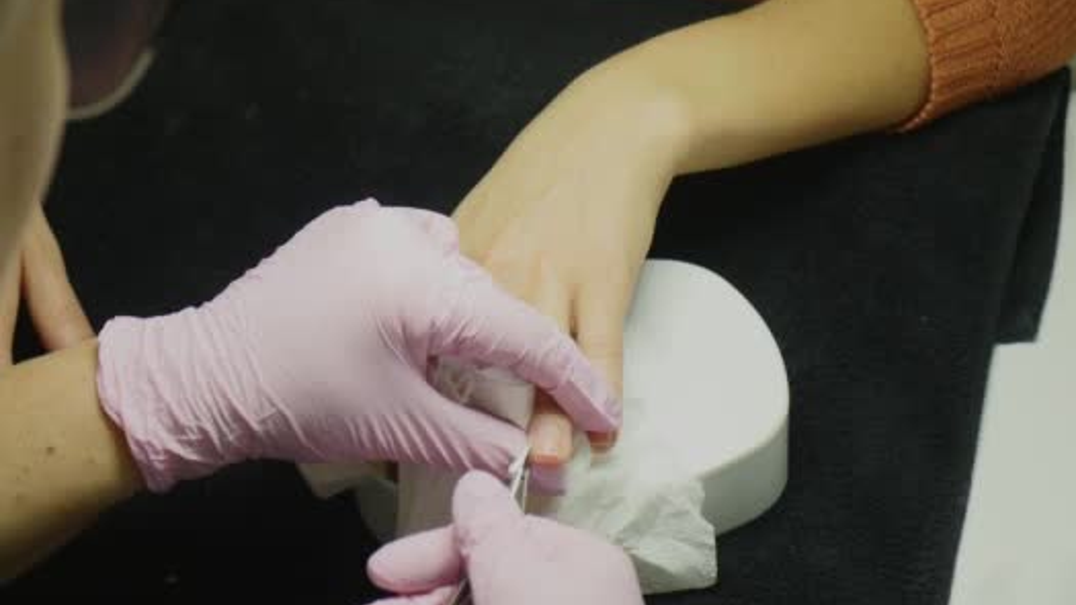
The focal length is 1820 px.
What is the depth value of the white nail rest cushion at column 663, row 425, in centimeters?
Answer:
73.5 centimeters
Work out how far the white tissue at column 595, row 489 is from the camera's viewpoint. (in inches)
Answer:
28.2 inches
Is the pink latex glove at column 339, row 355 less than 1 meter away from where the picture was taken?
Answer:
yes
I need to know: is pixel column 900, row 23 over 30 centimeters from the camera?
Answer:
yes
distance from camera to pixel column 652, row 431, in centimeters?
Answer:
73.2 centimeters
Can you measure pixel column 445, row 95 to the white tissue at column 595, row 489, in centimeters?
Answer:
30.5 centimeters
